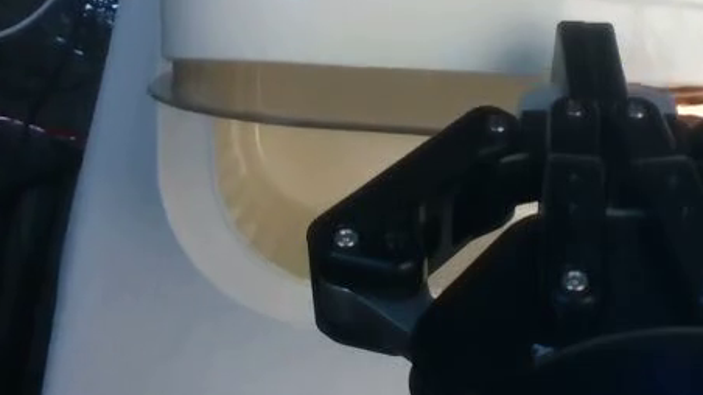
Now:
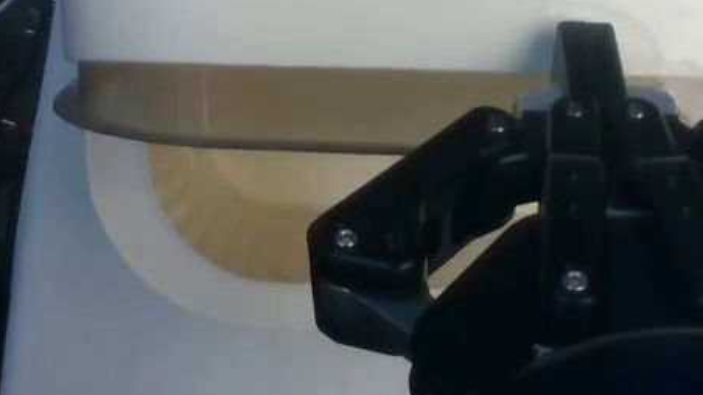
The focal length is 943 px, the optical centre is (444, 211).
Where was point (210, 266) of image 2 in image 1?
[268, 261]
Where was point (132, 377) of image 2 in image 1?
[173, 371]
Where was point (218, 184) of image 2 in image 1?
[266, 186]
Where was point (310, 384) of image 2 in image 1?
[344, 385]
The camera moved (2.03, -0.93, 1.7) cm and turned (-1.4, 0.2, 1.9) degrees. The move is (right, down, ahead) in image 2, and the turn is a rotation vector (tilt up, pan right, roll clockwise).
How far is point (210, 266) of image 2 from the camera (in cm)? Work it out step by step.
Match in image 1: (268, 261)
Lens distortion: small
With the camera's turn undone = (268, 261) rotated by (1.4, -0.2, -1.9) degrees = (266, 244)
Disparity in x = 266 - 210 = 56 px
Pixels from centre = 266 - 444 = -178 px
Depth = (focal length * move right - pixels from centre * move ahead) / disparity = (943 * 2.03 - (-178) * 1.7) / 56 = (1914.29 - (-302.6)) / 56 = 2216.89 / 56 = 39.6 cm
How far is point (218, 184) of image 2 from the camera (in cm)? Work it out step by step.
Match in image 1: (266, 186)
Lens distortion: small
With the camera's turn undone = (266, 186) rotated by (1.4, -0.2, -1.9) degrees = (261, 169)
Disparity in x = 261 - 218 = 43 px
Pixels from centre = 261 - 444 = -183 px
Depth = (focal length * move right - pixels from centre * move ahead) / disparity = (943 * 2.03 - (-183) * 1.7) / 43 = (1914.29 - (-311.1)) / 43 = 2225.39 / 43 = 51.8 cm
